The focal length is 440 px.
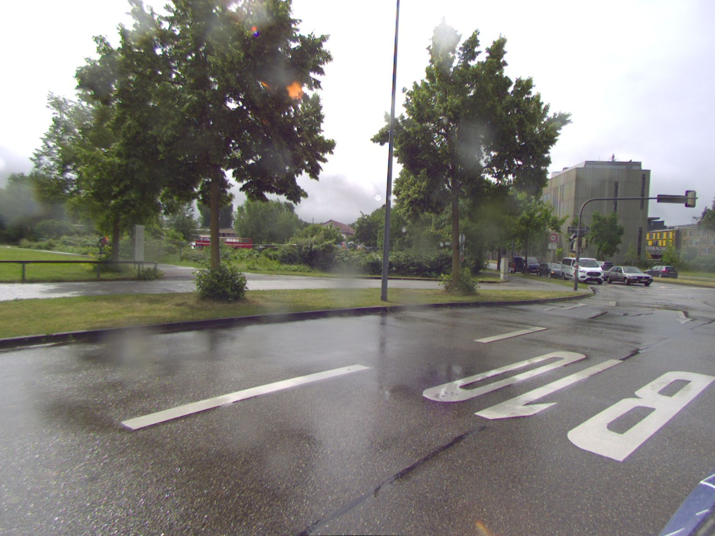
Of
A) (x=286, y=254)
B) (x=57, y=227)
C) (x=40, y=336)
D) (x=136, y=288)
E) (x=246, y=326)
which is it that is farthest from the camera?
(x=57, y=227)

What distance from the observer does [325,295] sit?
14974mm

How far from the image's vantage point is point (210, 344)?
11607 mm

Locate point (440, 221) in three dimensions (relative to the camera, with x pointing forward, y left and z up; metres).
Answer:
(40.00, -7.53, 4.06)

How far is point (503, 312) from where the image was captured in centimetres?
1275

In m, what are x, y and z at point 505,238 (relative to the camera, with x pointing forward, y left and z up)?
(41.69, -13.93, 2.69)

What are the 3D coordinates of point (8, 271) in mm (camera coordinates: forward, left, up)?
(15515, 12184, -111)

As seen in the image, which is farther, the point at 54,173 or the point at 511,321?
the point at 54,173

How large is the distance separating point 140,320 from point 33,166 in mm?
12722

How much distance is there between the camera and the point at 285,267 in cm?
2825

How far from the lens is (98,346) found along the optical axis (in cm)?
671

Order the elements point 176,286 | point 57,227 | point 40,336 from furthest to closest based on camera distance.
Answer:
1. point 57,227
2. point 176,286
3. point 40,336

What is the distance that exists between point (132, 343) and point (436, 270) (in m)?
26.1

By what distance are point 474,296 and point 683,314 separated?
20.8ft

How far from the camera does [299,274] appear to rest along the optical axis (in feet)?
76.4

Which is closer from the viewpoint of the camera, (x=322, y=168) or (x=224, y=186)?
(x=224, y=186)

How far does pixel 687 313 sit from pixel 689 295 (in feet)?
36.2

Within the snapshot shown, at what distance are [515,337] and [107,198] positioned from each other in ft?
30.7

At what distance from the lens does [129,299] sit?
1161cm

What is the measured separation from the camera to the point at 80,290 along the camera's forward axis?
12.7 m

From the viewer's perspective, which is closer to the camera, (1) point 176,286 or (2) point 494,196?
(1) point 176,286

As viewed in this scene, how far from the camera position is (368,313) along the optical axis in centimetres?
1210

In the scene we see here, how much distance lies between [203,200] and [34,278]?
6169 mm
